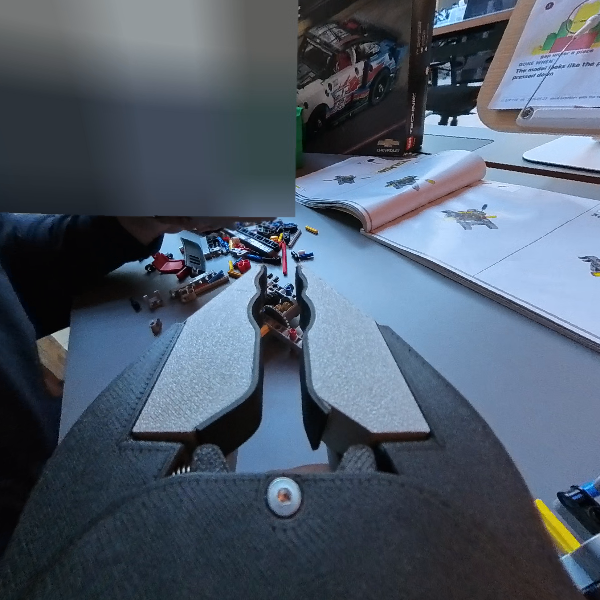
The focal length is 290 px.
1. Can you estimate how far the open booklet at (499, 249) is from point (584, 582)?
0.240 m
2. Range to the open booklet at (499, 249)?
0.281 m
3. What's the depth of point (594, 395) in this frame?
0.175 m
4. What's the z-distance of point (546, 247) from the camera?
0.272 m
5. ok so point (584, 582) and point (473, 125), which one is further away from the camera in this shot
Point (473, 125)
6. Report the depth value at point (440, 442).
0.065 m
